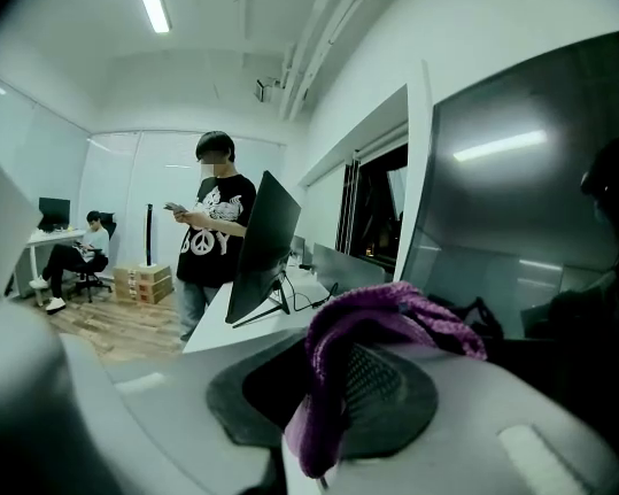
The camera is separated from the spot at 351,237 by 135 cm.
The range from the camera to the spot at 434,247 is 9 cm.
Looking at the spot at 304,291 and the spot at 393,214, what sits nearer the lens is the spot at 304,291.
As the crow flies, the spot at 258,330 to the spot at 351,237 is 100 cm.
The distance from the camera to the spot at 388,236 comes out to 140 cm.
